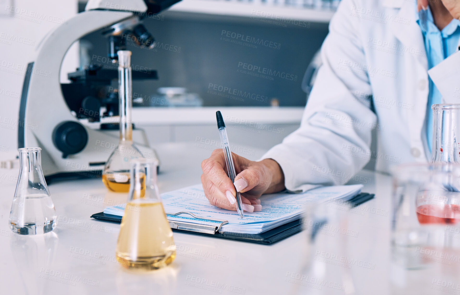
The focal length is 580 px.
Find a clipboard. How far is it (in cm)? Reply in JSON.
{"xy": [236, 236], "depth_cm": 67.0}
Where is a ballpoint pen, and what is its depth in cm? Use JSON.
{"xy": [228, 158], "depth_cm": 78.6}
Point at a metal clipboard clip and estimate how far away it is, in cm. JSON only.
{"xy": [195, 225], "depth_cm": 69.3}
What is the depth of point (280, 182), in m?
0.880
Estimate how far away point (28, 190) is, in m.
0.692
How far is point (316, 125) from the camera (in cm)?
105.3
